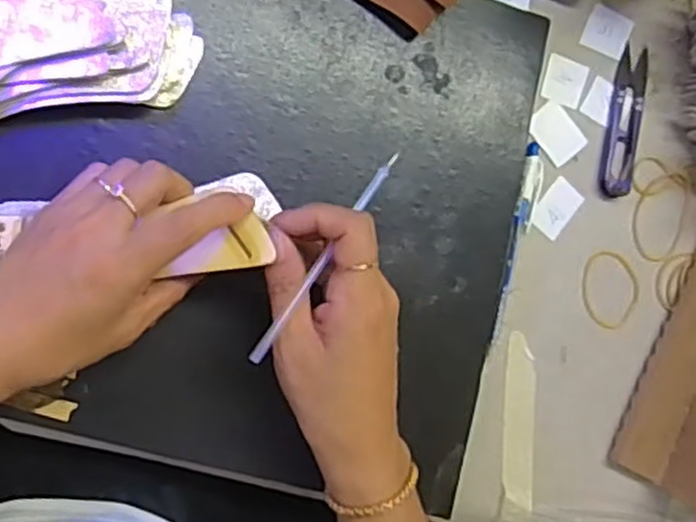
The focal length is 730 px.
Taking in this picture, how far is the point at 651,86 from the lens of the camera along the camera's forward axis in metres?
0.504

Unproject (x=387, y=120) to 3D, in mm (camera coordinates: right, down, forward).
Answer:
(21, -84, 431)

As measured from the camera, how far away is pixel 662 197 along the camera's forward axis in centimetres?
50.7

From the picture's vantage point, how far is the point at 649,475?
0.501 metres

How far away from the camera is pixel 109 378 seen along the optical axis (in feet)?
1.284

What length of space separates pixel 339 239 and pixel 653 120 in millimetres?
270

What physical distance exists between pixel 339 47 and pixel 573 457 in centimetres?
29.2

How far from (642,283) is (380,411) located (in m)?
0.229

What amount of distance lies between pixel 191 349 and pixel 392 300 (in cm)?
11.7

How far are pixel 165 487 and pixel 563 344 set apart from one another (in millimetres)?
261

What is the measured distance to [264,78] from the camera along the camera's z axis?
408 mm

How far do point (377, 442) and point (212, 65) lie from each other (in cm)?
21.8

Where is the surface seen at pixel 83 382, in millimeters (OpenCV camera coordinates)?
(-144, 65, 386)

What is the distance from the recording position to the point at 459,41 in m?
0.441

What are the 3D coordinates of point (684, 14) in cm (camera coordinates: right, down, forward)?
(22.0, -16.8, 51.2)

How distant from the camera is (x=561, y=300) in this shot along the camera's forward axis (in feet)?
1.611

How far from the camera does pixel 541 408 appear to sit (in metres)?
0.488

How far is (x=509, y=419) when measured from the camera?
48.4cm
